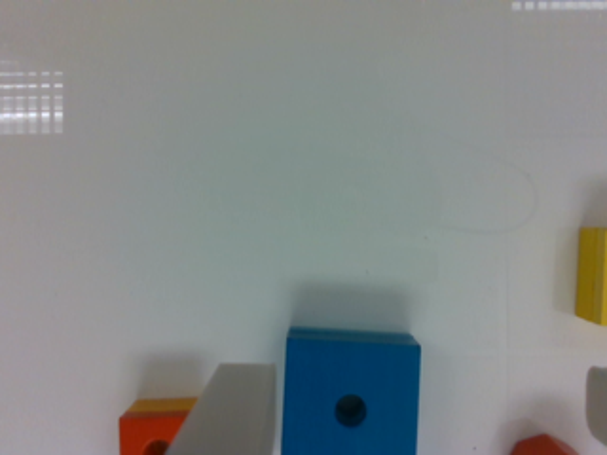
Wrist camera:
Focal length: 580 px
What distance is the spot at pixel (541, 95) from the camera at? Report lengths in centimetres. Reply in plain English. Its depth is about 31.8 cm.
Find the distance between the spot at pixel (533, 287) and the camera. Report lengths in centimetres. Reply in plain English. 32.1 cm from the camera.
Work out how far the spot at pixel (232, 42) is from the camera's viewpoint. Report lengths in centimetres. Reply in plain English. The depth is 31.9 cm.
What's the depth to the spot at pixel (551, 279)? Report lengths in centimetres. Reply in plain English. Maybe 32.1 cm.
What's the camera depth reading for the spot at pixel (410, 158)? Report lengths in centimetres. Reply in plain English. Somewhere near 32.0 cm.
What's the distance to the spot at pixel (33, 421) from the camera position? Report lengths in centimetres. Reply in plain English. About 32.6 cm from the camera.
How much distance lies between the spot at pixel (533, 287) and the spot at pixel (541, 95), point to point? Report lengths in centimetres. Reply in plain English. Just about 10.4 cm.
